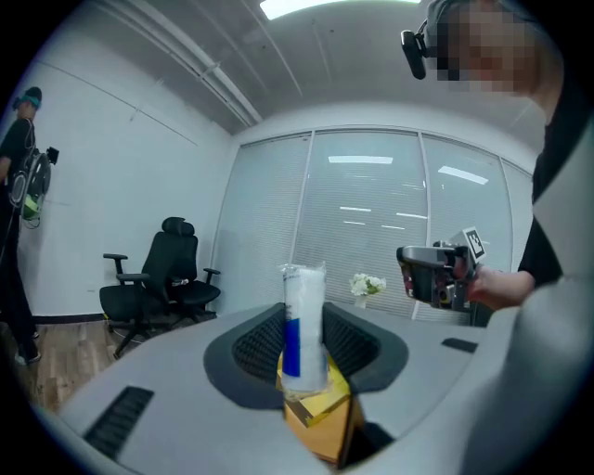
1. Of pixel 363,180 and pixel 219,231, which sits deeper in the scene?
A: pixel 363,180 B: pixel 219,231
B
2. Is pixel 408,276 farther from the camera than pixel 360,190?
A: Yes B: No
B
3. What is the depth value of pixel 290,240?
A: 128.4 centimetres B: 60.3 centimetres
A
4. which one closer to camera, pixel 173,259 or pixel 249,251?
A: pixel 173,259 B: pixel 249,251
A
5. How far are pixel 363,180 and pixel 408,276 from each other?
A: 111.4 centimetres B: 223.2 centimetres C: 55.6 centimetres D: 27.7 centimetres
A
